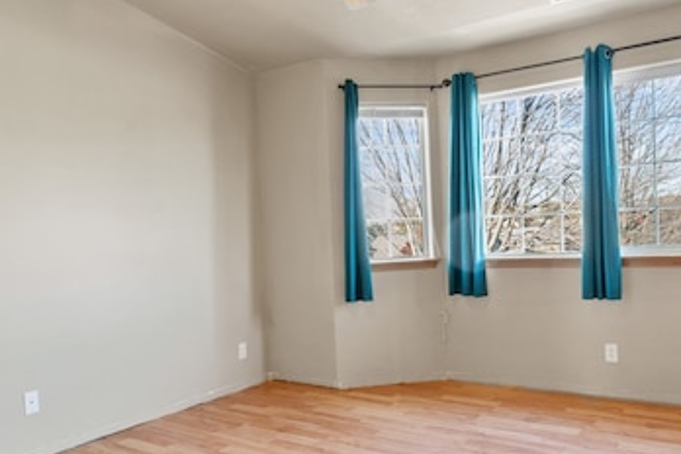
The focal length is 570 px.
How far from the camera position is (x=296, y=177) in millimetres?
4477

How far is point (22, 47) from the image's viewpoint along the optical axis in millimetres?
3229

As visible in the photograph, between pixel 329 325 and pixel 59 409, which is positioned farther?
pixel 329 325

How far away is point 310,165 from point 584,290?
7.03ft

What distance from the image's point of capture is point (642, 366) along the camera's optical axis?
3.64 meters

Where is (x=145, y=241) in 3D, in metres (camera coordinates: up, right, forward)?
(-0.09, -1.27, 3.83)

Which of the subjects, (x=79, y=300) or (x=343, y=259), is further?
(x=343, y=259)

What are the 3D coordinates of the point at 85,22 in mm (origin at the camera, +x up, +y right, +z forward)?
(1257, -1560, 3534)

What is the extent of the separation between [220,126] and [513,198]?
2277 millimetres

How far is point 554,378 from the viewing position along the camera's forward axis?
3967 mm

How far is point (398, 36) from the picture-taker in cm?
391

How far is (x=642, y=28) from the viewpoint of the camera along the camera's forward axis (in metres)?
3.55

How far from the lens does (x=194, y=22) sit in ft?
12.9

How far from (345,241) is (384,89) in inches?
47.8

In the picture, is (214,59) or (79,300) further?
(214,59)

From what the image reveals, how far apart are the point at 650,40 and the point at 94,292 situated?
378cm

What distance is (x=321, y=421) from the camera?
11.9 feet

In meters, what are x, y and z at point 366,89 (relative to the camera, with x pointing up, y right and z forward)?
(1.06, 0.21, 4.36)

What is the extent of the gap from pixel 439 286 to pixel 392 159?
1.06 metres

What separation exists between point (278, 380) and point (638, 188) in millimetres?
3009

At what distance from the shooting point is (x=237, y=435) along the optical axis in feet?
11.3
